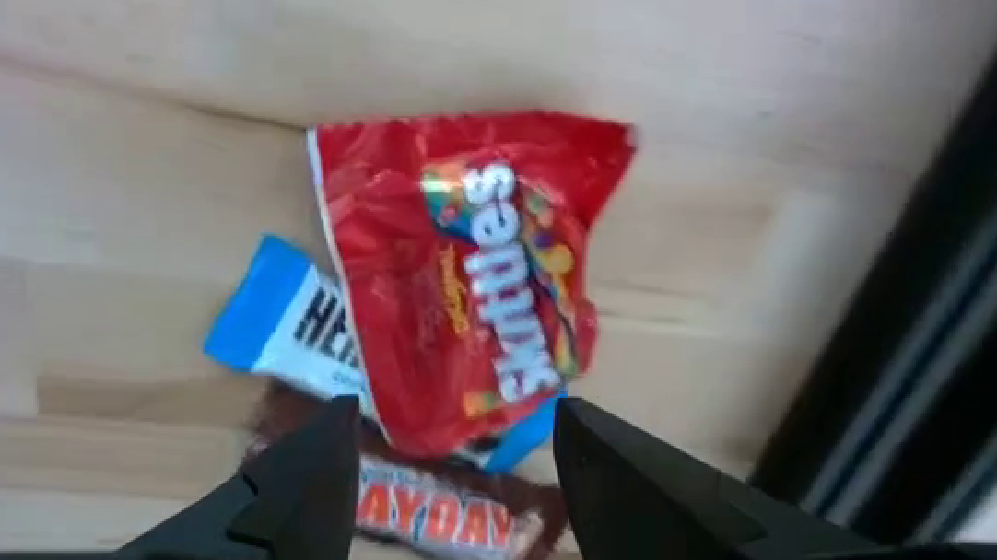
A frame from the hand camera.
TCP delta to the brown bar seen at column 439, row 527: 0.005 m left, then 0.056 m down, then 0.041 m forward
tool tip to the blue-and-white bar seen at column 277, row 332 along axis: 0.039 m
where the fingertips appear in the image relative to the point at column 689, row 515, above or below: above
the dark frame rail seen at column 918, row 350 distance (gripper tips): 0.146 m
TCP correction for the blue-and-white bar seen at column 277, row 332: 0.044 m left, then 0.004 m up
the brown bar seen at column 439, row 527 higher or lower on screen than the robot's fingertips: lower
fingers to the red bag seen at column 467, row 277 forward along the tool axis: 0.032 m
